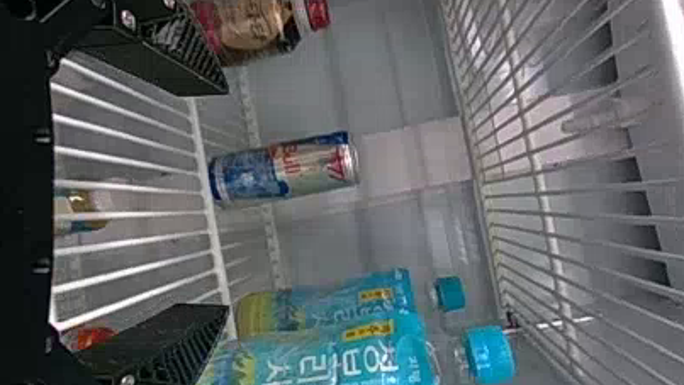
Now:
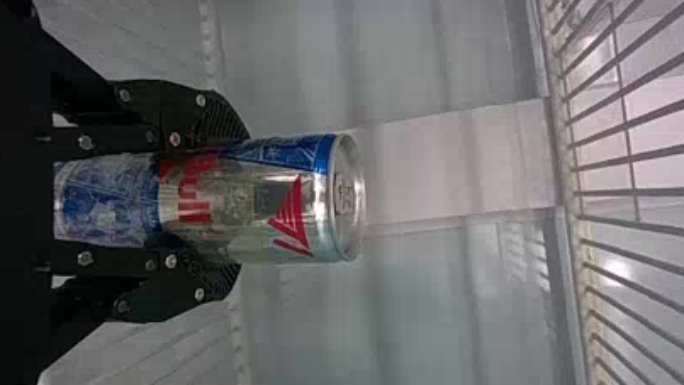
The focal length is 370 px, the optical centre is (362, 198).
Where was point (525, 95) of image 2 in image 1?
[449, 115]
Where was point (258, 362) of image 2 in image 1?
hidden
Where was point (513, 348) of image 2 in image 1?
[453, 269]
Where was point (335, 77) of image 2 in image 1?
[331, 105]
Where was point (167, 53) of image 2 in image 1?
[227, 94]
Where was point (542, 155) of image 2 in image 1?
[461, 149]
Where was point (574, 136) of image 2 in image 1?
[477, 138]
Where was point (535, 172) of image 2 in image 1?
[458, 159]
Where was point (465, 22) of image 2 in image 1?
[412, 71]
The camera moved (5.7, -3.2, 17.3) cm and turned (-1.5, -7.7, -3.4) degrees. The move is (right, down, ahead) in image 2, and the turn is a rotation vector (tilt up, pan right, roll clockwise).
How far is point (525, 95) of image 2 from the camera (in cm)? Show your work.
Same point in image 1: (449, 115)
Lens distortion: small
With the camera's turn undone = (449, 115) rotated by (1.5, 7.7, 3.4) degrees = (510, 108)
Shift in x = 510 - 525 = -15 px
Pixels from centre = 510 - 362 = 148 px
Depth = (focal length × move right - pixels from centre × move ahead) / shift = (370 × 5.7 - 148 × 17.3) / (-15) = (2109 - 2560.4) / (-15) = -451.4 / (-15) = 30.1 cm
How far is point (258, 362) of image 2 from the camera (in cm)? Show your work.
Same point in image 1: hidden, so can't triangulate
Depth by eye ≈ 34.2 cm
